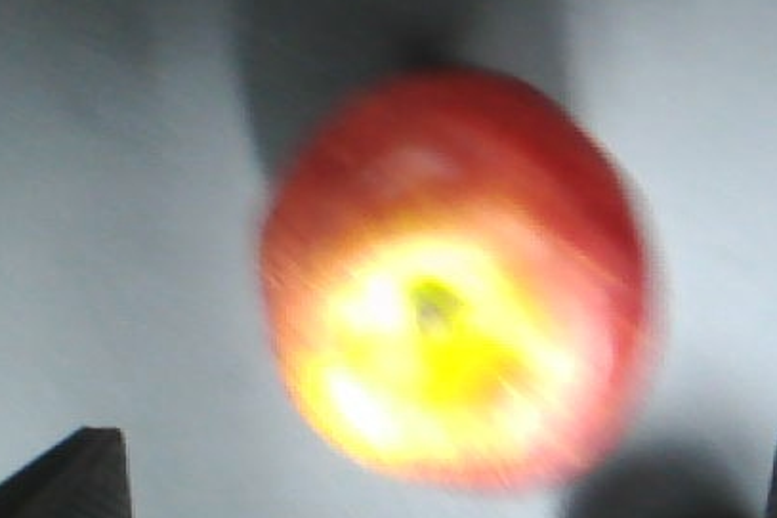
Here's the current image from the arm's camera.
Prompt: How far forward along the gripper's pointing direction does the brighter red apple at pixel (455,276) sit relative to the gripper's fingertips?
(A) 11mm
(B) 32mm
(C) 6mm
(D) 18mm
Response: B

